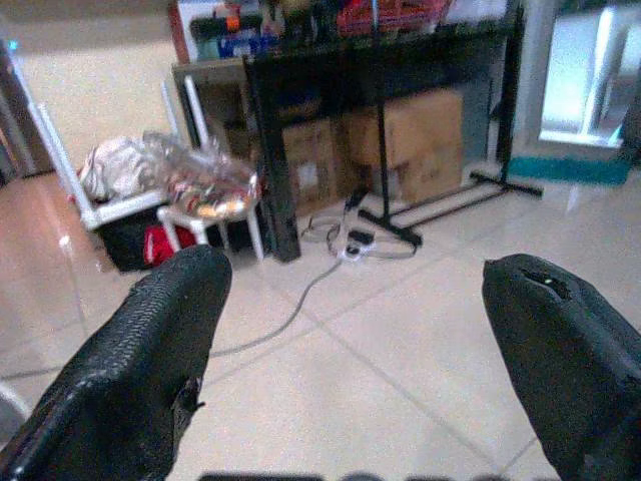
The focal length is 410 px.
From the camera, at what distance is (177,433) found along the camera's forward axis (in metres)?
0.075

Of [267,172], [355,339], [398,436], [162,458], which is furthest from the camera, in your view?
[267,172]

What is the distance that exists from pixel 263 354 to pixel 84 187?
85.7 centimetres

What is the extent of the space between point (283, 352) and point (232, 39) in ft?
3.543

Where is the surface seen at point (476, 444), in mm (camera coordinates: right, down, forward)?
(273, 367, 741)

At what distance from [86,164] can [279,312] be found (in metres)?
0.839

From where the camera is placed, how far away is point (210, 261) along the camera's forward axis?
3.55 inches

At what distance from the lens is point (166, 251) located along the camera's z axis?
4.480 feet

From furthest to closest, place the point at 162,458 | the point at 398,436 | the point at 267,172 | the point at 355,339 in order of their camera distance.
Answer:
the point at 267,172, the point at 355,339, the point at 398,436, the point at 162,458

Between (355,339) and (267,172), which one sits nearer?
(355,339)

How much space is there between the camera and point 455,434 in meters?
0.764

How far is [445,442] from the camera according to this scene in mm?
752

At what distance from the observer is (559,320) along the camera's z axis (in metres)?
0.072

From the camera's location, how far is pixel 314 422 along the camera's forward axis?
2.697 feet

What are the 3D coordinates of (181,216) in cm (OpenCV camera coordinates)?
(-43.0, -7.5, 121.8)

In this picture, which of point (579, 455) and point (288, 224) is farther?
point (288, 224)

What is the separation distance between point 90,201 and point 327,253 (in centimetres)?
81.2

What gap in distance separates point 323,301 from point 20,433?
1119 mm

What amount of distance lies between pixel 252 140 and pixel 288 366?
682 millimetres

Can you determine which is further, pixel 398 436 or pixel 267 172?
pixel 267 172

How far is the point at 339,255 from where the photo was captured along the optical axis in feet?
4.501

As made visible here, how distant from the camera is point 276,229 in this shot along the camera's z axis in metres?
1.326

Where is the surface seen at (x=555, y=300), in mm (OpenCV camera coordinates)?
(42, 11, 74)
